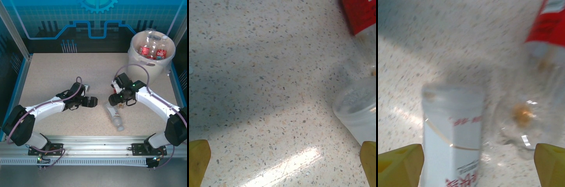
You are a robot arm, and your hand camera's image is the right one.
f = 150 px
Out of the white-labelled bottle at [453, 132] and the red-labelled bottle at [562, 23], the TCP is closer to the white-labelled bottle.
